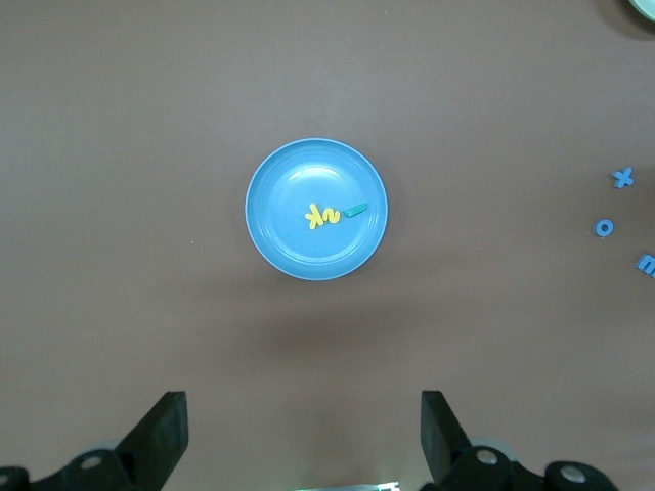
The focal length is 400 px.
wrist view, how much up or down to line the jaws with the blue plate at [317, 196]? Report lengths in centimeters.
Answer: Up 10.2 cm.
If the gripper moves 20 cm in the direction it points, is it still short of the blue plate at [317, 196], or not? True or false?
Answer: True.
